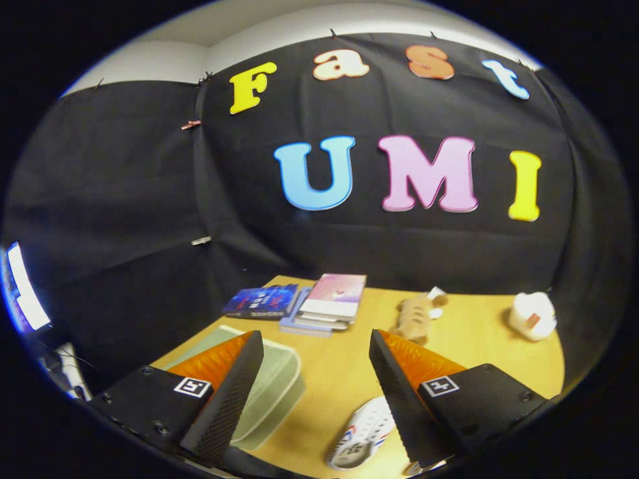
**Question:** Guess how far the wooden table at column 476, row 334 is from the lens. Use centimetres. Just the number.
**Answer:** 46.0

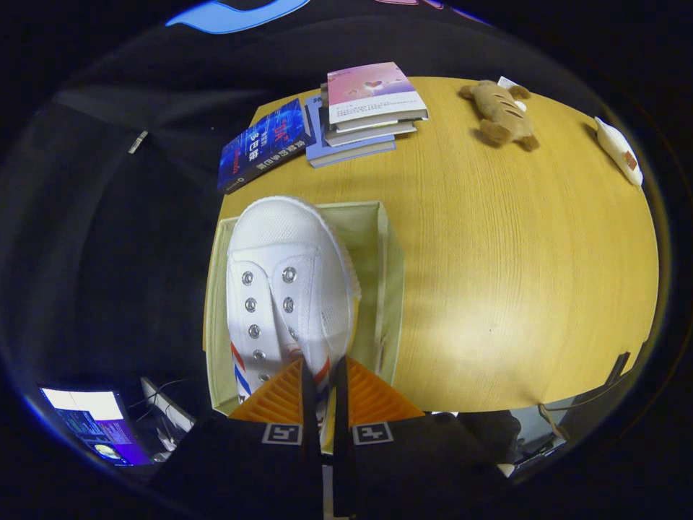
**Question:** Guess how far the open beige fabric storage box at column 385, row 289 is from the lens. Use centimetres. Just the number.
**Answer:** 18.5

